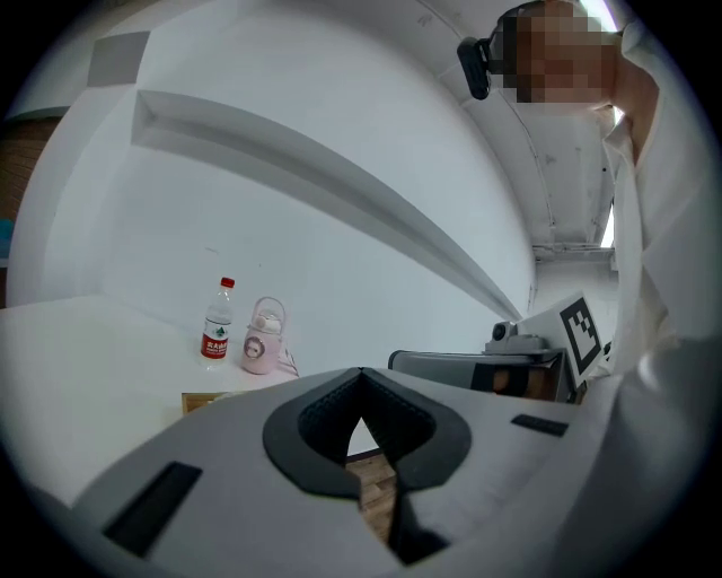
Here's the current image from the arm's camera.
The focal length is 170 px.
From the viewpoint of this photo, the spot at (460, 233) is 88.4cm away.
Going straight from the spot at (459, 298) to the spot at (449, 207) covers 69.2cm.
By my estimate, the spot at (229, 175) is 44.8cm from the camera.
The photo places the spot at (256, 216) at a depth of 51.6cm.
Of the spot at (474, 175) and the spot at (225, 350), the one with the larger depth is the spot at (474, 175).
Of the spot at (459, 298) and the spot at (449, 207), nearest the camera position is the spot at (449, 207).
